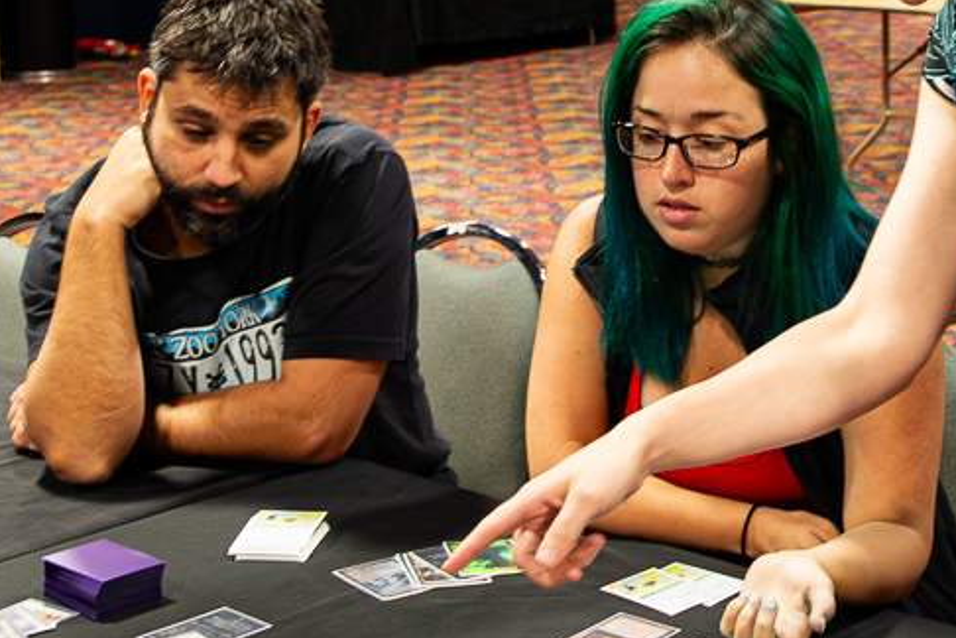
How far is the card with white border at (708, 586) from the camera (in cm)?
179.6
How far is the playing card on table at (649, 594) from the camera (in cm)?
178.9
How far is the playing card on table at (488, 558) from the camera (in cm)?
188.2
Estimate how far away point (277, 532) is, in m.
1.958
